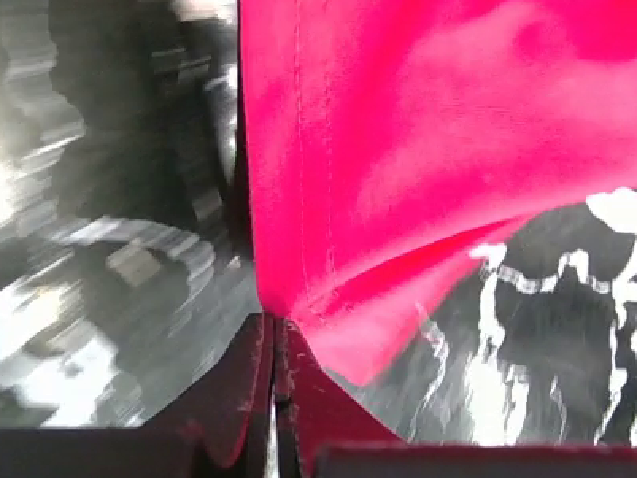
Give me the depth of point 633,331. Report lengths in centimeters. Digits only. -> 22.0
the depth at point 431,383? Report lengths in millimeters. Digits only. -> 205
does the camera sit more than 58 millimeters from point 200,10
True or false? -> True.
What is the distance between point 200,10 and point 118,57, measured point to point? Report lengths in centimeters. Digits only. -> 2.1
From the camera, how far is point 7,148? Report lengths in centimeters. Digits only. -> 13.8
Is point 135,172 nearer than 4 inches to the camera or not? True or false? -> False.
